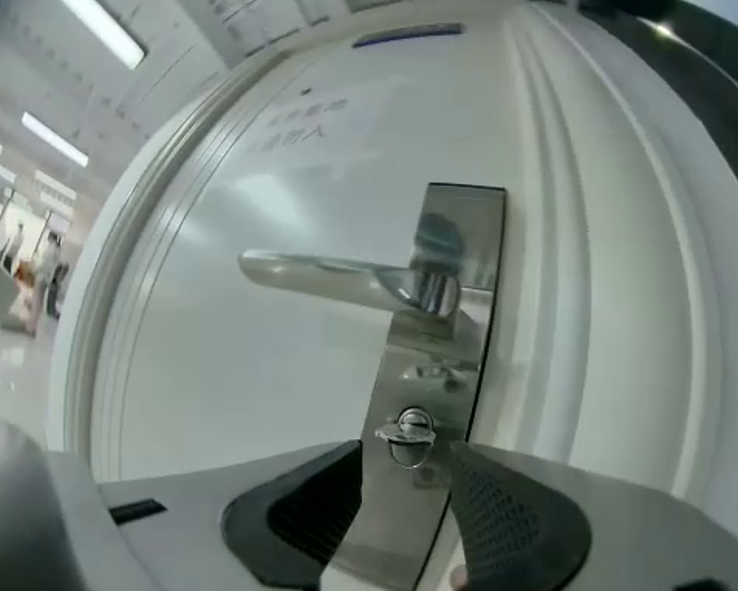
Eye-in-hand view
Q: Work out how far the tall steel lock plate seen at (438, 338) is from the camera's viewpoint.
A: 0.136 metres.
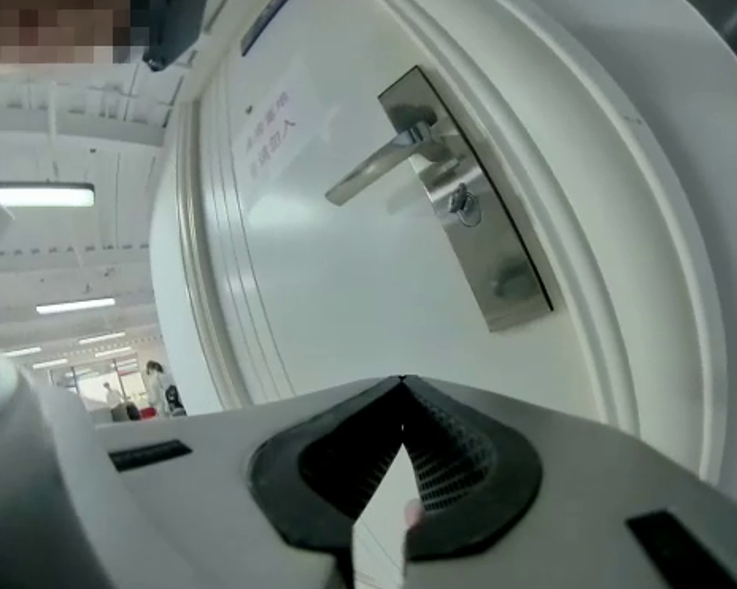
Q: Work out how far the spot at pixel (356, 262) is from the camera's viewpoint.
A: 0.325 metres.
